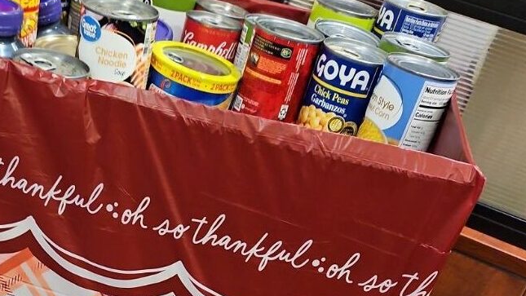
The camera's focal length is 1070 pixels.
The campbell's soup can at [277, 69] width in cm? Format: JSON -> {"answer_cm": 5.8}
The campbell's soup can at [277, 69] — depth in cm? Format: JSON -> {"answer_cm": 97.0}
